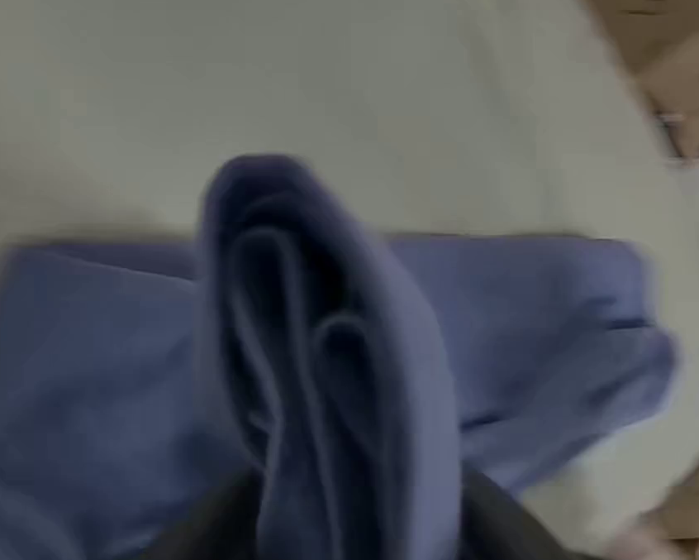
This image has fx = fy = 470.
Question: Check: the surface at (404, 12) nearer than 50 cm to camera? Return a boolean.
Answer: true

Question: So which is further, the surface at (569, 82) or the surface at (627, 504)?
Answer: surface at (569, 82)

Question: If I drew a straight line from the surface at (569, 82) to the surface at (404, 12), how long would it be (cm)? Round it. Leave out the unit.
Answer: 30

